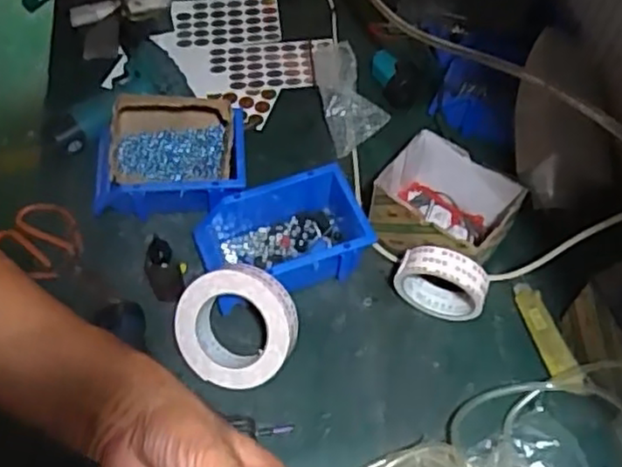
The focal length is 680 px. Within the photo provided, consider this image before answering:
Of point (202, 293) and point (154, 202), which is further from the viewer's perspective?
point (154, 202)

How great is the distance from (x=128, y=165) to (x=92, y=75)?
23.6 cm

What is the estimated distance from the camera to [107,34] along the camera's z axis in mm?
972

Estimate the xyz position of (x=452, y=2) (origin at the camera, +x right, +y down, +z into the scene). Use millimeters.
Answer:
(198, -325, 947)

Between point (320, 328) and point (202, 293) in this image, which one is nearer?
point (202, 293)

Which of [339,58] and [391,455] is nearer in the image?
[391,455]

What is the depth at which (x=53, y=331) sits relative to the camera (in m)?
0.406

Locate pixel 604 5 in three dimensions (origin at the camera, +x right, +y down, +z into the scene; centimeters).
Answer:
(37.7, -29.4, 87.7)

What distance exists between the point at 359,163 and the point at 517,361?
0.301 metres

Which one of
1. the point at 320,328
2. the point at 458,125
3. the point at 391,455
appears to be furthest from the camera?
the point at 458,125

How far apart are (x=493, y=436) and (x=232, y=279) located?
301 millimetres

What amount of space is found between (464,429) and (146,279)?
1.236ft

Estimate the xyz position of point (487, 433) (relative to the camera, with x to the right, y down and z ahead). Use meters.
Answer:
(0.175, 0.198, 0.705)

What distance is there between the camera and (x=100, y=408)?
0.401 m

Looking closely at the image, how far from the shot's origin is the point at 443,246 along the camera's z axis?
2.371ft

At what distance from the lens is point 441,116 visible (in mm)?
886

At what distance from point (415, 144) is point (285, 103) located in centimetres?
22.0

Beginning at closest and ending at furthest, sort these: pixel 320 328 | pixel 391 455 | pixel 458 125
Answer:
pixel 391 455 → pixel 320 328 → pixel 458 125

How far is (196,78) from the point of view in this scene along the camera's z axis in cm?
94.1

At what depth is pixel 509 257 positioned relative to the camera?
817mm

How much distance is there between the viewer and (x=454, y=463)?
669 millimetres

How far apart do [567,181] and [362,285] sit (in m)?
0.267

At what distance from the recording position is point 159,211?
32.41 inches
